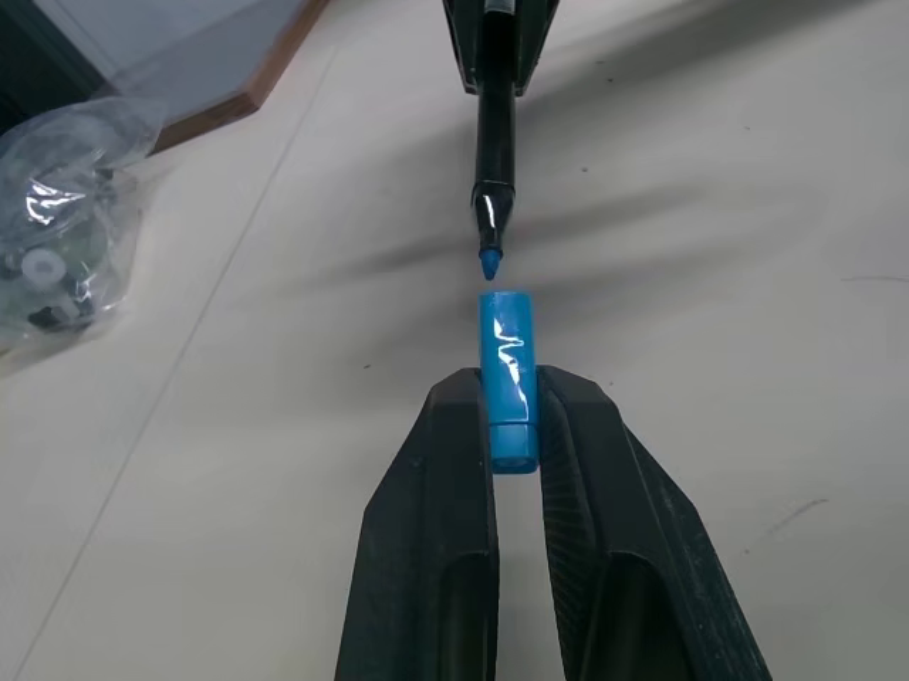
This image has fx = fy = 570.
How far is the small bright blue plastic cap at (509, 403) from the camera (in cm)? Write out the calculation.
Actual size ≈ 3.3 cm
Edge pixels: (505, 290), (512, 473)
Size in pixels = √((512 − 505)² + (473 − 290)²) = 183 px
Depth = focal length × actual size ÷ size in pixels = 570 × 3.3 ÷ 183 = 10.3 cm
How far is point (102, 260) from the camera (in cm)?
35.4
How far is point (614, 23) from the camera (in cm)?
29.0
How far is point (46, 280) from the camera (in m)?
0.33
